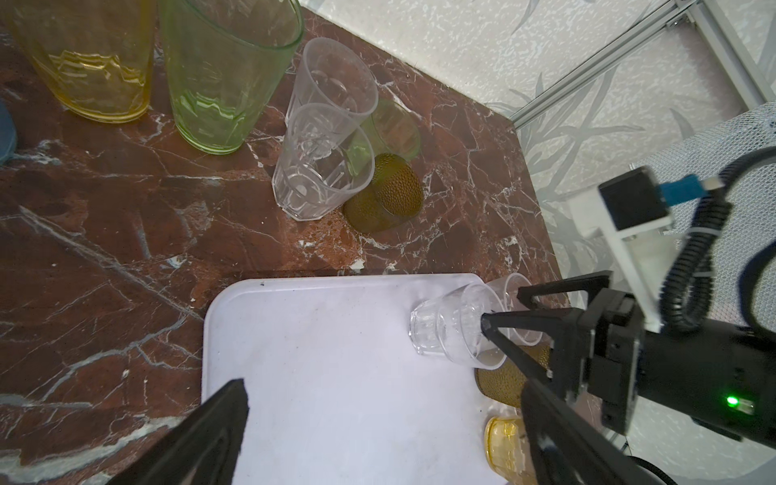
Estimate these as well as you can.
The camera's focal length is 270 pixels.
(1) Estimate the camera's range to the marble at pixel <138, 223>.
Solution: 21.9 cm
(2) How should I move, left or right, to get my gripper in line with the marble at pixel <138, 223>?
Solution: Left
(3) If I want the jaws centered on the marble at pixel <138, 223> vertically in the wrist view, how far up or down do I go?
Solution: Up 0.2 cm
